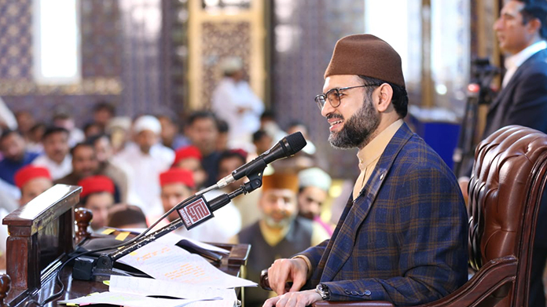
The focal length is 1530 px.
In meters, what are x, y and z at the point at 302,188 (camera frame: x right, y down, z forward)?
(0.17, 0.21, 9.13)

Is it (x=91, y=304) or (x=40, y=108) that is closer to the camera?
(x=91, y=304)

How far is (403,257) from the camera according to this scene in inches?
138

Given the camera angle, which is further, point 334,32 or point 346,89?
point 334,32

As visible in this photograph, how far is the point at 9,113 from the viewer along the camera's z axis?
20.2m

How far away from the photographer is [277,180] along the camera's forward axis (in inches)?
325

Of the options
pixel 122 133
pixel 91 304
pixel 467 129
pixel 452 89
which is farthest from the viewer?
pixel 122 133

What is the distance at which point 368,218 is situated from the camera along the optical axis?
361cm

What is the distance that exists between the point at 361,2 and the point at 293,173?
9.69 m

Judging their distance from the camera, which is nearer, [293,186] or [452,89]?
[293,186]

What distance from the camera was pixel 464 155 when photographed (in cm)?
745

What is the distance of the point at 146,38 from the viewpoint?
19989 mm

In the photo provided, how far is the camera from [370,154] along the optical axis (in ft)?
12.6

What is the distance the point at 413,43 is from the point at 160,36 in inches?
207

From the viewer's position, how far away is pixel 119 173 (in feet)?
36.9

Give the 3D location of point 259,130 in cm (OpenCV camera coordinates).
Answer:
(-13, -21, 1395)

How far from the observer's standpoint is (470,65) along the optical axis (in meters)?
10.4

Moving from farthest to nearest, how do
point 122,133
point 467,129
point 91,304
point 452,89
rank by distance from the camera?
point 122,133
point 452,89
point 467,129
point 91,304

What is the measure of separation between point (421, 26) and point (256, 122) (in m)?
3.97

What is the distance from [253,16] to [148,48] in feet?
4.73

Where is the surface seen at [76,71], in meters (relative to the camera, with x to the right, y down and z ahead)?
(-2.70, -1.12, 20.92)

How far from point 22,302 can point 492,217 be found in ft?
3.71

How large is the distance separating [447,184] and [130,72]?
55.2 feet
